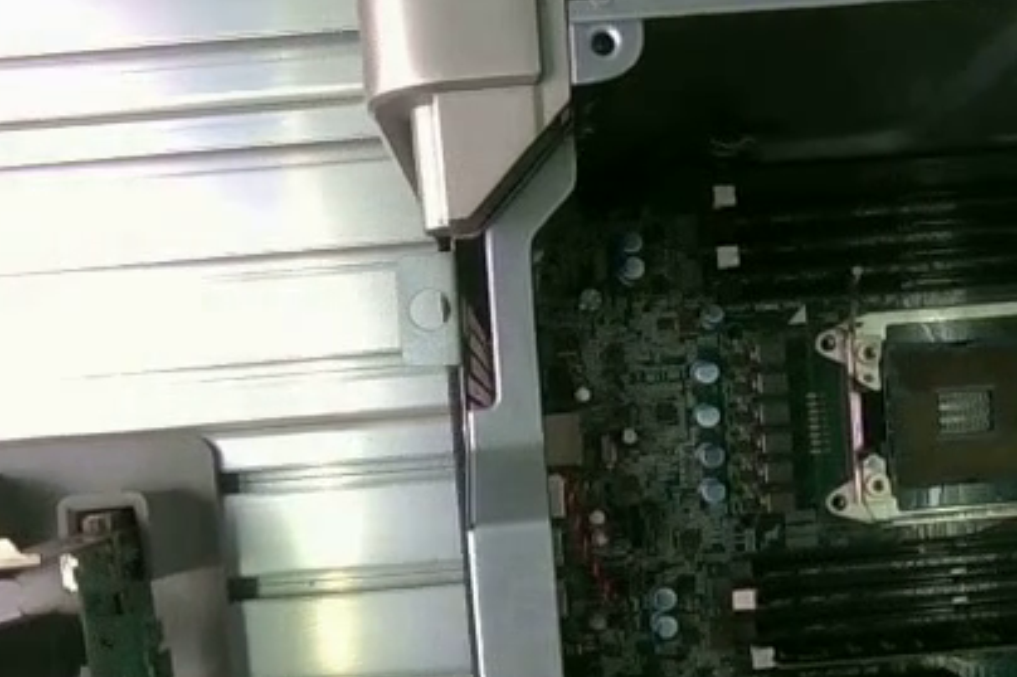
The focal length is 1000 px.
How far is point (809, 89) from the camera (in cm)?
27.2
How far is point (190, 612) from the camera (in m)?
0.366
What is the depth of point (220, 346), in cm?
36.7
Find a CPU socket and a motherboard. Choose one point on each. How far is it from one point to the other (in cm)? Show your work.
CPU socket: pixel (962, 396), depth ≈ 34.8 cm
Motherboard: pixel (952, 461), depth ≈ 34.9 cm
Difference in the image plane ≈ 2.3 cm
Depth difference = 34.9 − 34.8 = 0.1 cm
Straight-line distance = √(difference in the image plane² + depth difference²) = √(2.3² + 0.1²) = 2.3 cm
